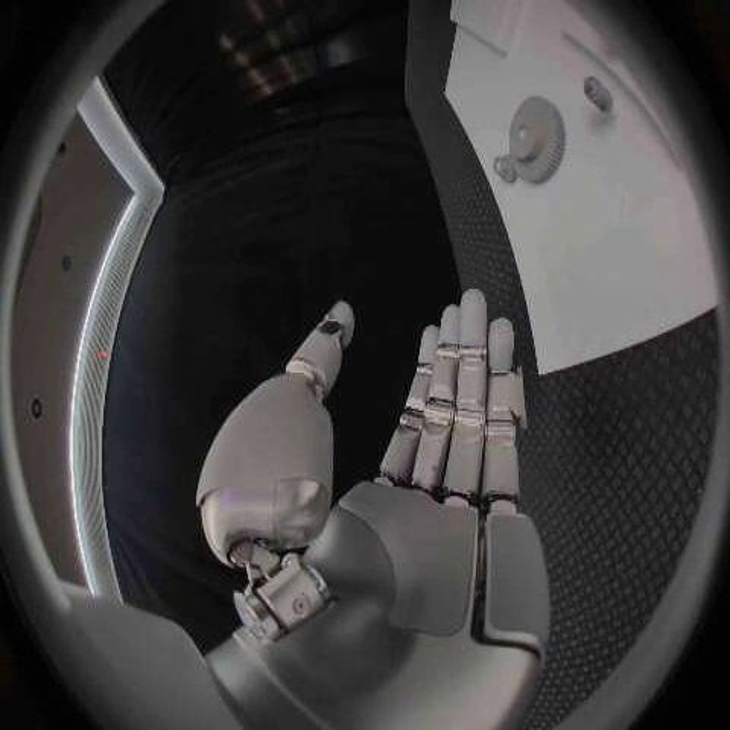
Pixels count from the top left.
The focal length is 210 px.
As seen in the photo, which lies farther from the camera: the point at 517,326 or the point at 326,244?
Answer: the point at 326,244
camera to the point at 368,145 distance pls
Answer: 80.2cm
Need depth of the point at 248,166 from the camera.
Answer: 78.0cm
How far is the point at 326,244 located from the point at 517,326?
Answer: 64.4cm
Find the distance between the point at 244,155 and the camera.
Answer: 80.3cm
